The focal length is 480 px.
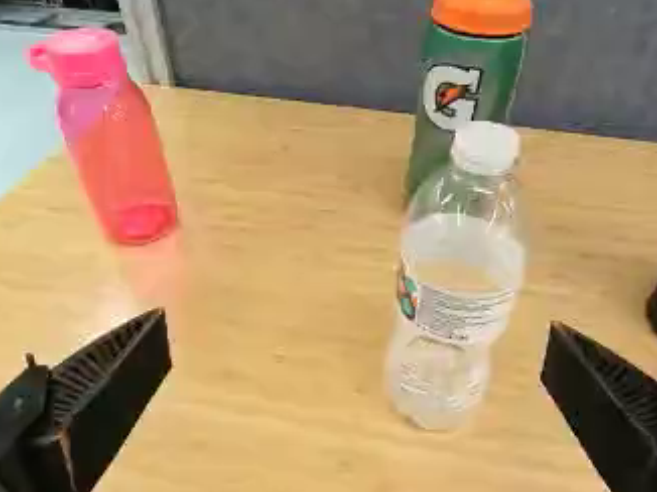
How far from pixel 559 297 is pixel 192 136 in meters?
0.44

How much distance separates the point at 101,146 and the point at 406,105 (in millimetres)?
399

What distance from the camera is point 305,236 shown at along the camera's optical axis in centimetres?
45.1

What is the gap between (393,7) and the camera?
556mm

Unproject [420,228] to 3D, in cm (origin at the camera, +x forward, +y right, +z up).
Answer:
(23.0, 4.4, 0.9)

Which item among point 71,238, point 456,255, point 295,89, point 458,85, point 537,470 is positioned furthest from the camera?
point 295,89

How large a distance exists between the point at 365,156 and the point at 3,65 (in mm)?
2607

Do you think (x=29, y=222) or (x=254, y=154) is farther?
(x=254, y=154)

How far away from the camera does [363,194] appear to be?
0.49 meters

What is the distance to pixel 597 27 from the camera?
52.0cm

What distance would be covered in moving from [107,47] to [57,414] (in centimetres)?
29.0

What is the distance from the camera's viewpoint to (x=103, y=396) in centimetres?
14.1

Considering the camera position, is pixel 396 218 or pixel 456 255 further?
pixel 396 218

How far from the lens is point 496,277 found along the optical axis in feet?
0.73

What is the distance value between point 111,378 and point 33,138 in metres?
2.13

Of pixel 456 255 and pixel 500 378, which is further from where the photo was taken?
pixel 500 378

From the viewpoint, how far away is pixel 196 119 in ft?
1.99

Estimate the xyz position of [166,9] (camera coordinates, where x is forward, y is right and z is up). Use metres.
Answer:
(0.618, -0.212, 0.309)

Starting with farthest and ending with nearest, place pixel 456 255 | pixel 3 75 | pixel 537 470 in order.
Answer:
pixel 3 75
pixel 537 470
pixel 456 255

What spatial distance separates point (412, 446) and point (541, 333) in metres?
0.14

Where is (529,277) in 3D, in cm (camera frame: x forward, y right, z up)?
(41.2, 17.4, -2.7)

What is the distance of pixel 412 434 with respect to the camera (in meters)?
0.32

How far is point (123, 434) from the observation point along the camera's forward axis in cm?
15.6
